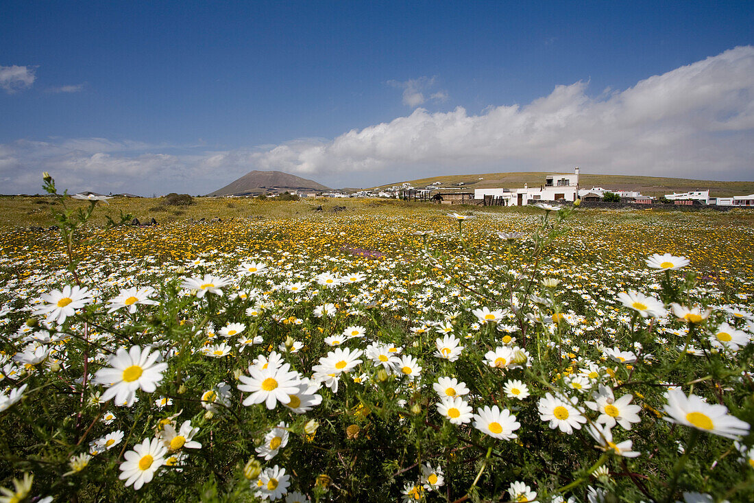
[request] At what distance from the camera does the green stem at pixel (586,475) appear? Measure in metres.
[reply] I'd say 0.197 m.
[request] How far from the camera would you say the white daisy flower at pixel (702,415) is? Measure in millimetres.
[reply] Looks like 196 mm.
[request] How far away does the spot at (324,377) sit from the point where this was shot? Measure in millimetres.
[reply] 207 mm, roughly.
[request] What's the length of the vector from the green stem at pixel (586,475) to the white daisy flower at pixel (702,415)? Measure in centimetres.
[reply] I'd say 7.3 cm.
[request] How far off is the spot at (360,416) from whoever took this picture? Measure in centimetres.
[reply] I'd say 20.4 cm.
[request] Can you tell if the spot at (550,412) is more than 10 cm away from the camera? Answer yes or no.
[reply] Yes.
